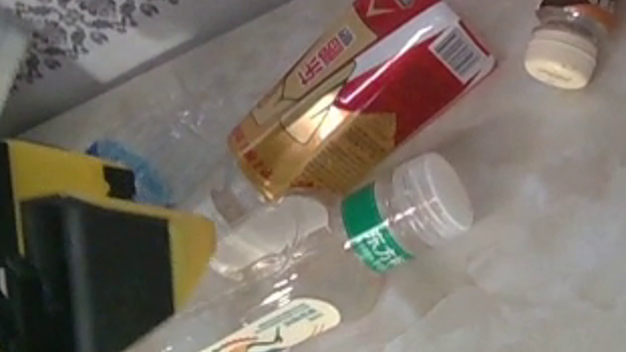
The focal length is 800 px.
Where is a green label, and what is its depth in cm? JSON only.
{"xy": [371, 240], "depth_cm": 35.0}
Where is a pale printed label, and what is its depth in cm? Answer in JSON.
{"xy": [258, 342], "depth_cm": 37.7}
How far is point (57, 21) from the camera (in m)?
0.631
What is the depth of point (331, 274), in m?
0.372
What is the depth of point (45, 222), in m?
0.259
